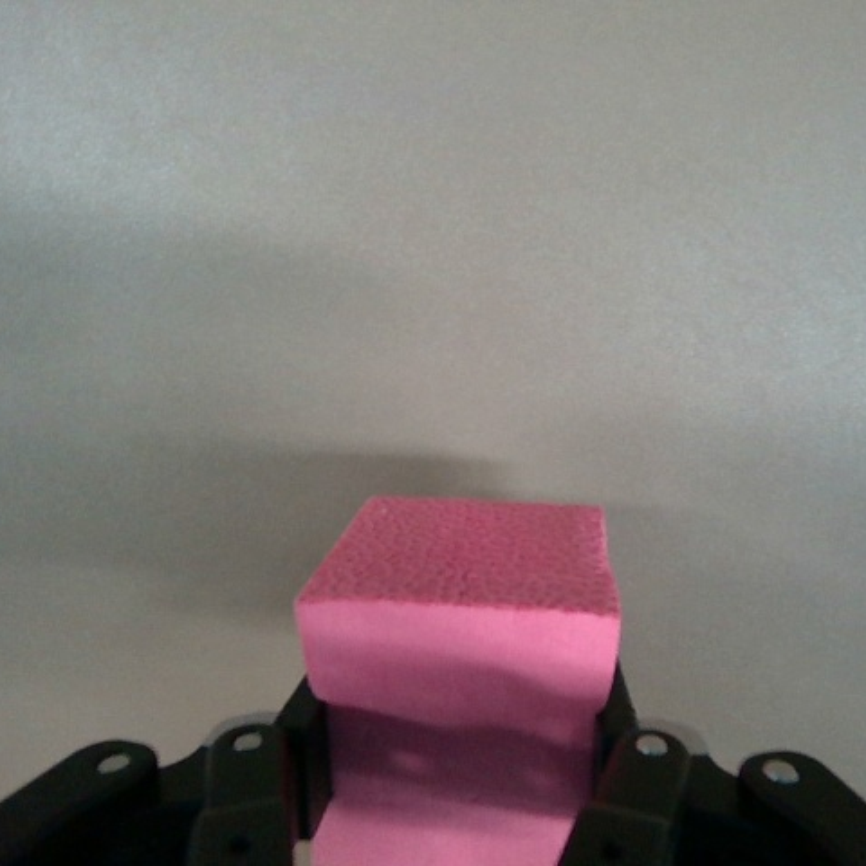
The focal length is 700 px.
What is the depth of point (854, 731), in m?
0.260
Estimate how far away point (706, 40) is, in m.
0.211
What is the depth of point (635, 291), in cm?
22.5
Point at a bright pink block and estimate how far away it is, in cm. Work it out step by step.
Pixel: (460, 617)
Edge pixels: (311, 681), (610, 681)
Span in pixels = 610 − 311 = 299 px
True span ≈ 5.4 cm
Depth = focal length × true span ÷ span in pixels = 700 × 5.4 ÷ 299 = 12.6 cm
